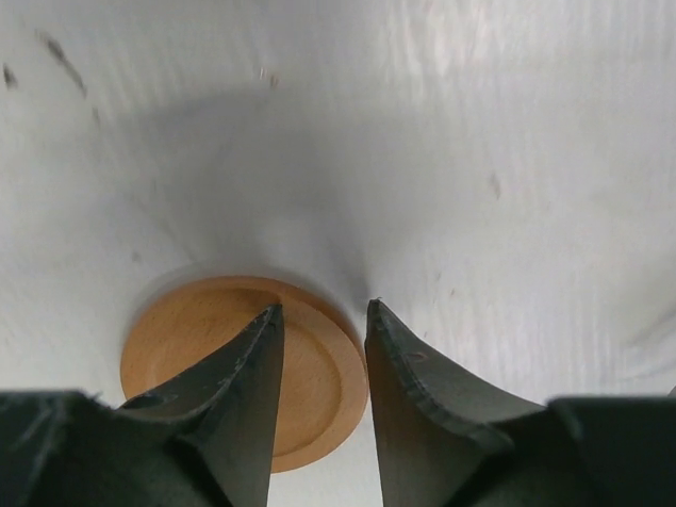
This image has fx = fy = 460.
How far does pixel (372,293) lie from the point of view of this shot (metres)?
Around 0.157 metres
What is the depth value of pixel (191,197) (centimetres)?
Around 14.1 centimetres
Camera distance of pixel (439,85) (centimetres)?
Around 12.8 centimetres
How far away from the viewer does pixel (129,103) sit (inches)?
Around 5.1 inches
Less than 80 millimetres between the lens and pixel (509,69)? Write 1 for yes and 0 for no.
0
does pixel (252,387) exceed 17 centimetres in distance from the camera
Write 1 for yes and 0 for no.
0
